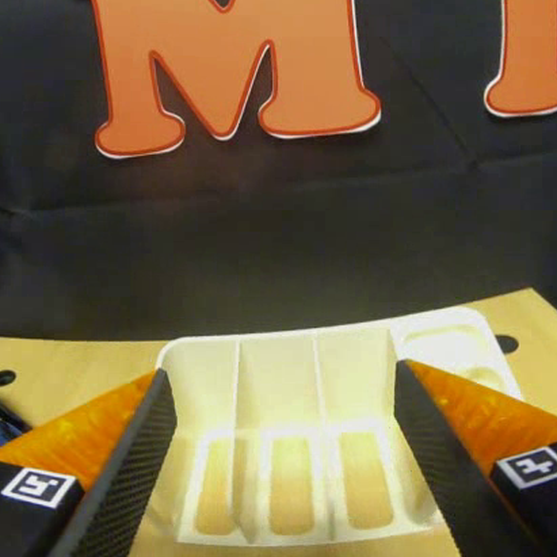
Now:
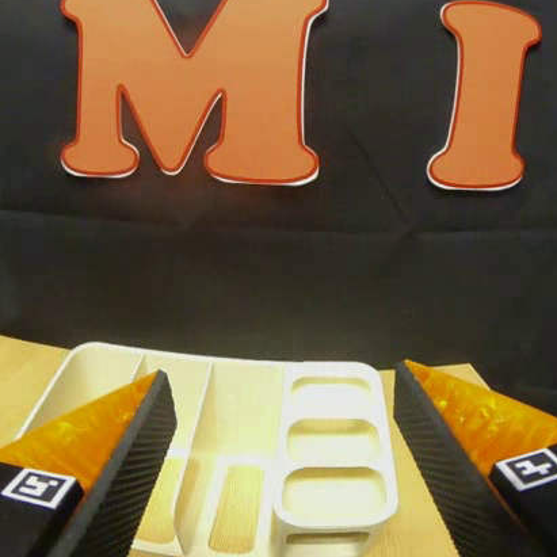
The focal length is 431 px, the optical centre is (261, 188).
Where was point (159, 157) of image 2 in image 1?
[208, 123]
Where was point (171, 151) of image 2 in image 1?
[221, 113]
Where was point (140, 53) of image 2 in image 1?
[169, 13]
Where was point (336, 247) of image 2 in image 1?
[407, 191]
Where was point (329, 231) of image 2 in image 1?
[399, 175]
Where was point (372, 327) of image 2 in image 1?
[447, 266]
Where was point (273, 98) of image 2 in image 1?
[324, 44]
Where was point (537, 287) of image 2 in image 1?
out of view
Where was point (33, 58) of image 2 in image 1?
[41, 40]
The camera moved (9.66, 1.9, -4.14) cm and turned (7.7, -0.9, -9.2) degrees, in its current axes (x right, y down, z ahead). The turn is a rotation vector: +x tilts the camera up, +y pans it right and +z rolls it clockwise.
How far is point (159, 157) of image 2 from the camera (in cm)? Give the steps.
Match in image 1: (208, 123)
Lens distortion: too large to triangulate
Depth ≈ 59.3 cm
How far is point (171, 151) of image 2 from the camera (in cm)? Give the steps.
Match in image 1: (221, 113)
Lens distortion: too large to triangulate
Depth ≈ 59.0 cm
